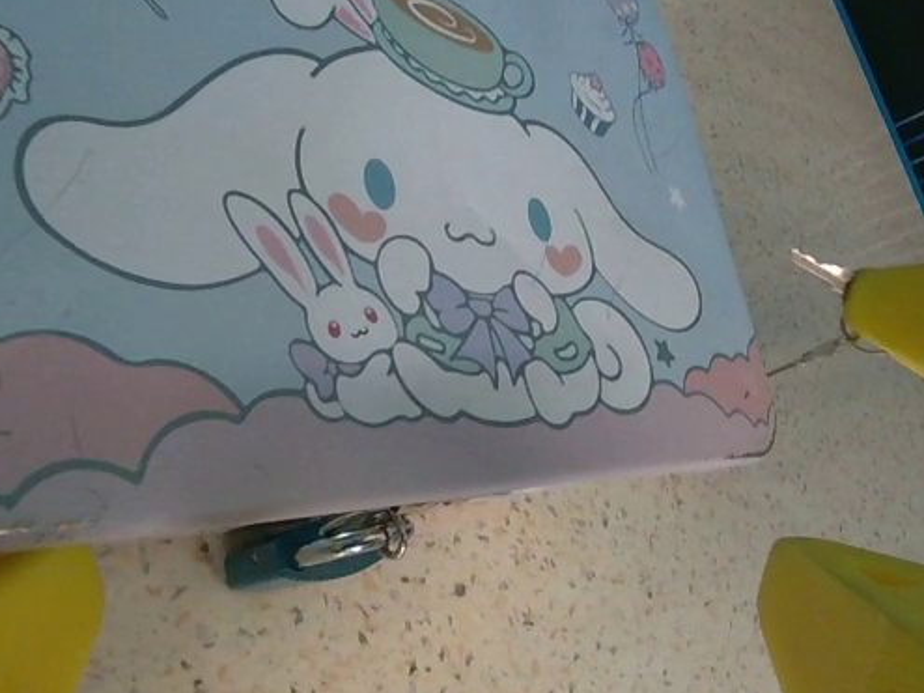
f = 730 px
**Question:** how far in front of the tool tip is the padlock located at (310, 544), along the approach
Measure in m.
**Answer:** 0.036 meters

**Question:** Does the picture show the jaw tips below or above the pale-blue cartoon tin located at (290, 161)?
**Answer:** below

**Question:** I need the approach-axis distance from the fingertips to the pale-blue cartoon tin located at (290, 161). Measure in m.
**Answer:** 0.029 meters

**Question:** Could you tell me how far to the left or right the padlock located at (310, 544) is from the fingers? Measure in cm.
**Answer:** 2.3 centimeters left

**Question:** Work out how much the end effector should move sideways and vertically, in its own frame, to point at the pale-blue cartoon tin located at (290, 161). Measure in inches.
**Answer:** 0.8 inches left; 1.8 inches up

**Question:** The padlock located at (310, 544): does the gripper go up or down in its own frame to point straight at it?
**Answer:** down

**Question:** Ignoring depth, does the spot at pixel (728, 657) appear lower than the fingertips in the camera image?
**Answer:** yes

